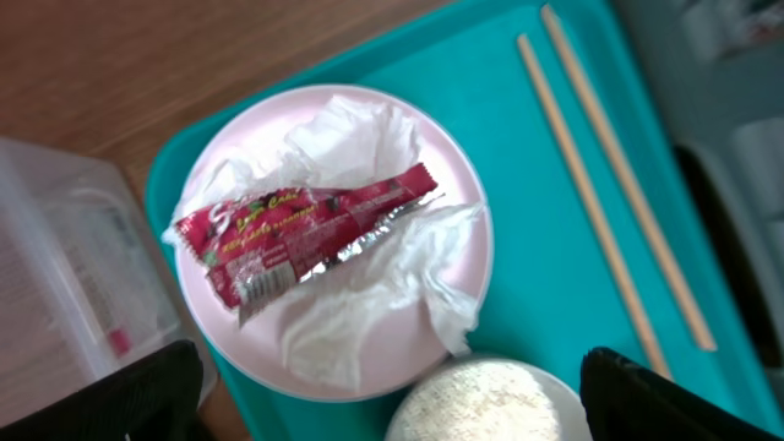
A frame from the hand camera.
sideways + vertical offset from gripper axis to the teal tray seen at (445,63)
Answer: right 33 mm, up 52 mm
How far is the teal tray beyond where the jaws currently end, along the gripper axis?
Answer: 194 mm
depth from camera for the plate seen at (404,350)
Answer: 243 mm
Q: lateral offset of the plate seen at (404,350) from the end effector's fingertips.
Answer: right 8 mm
